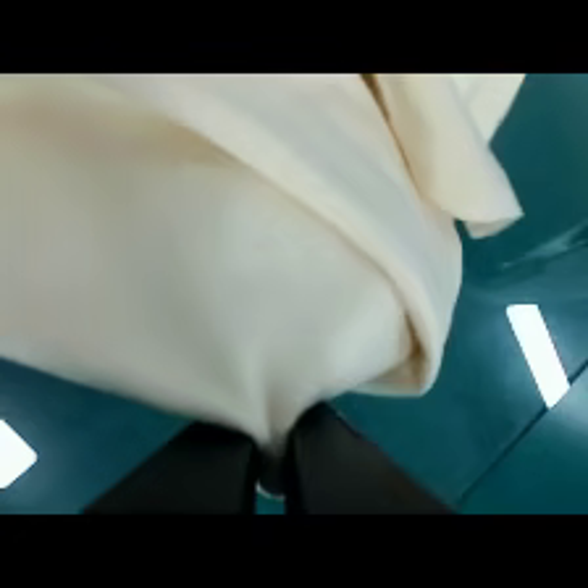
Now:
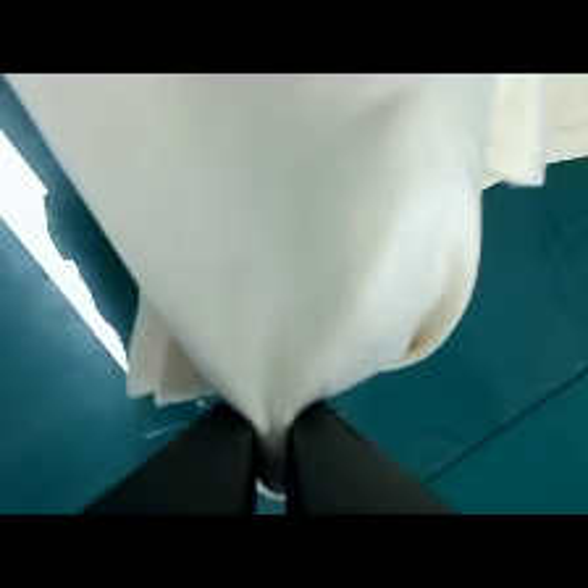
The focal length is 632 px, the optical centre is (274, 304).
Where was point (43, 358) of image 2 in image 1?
out of view
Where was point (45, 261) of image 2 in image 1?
out of view
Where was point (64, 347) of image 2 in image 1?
out of view
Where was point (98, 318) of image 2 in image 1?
out of view
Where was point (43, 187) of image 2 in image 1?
out of view
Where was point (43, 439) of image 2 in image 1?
out of view
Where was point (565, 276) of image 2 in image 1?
[380, 428]
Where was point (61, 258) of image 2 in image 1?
out of view
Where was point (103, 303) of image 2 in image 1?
out of view
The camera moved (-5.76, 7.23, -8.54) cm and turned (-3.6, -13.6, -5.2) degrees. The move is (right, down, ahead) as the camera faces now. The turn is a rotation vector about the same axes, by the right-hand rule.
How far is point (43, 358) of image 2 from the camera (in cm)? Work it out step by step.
Same point in image 1: out of view, so can't triangulate
Estimated depth ≈ 33.5 cm
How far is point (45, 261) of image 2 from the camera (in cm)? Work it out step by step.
Same point in image 1: out of view, so can't triangulate
Estimated depth ≈ 32.4 cm
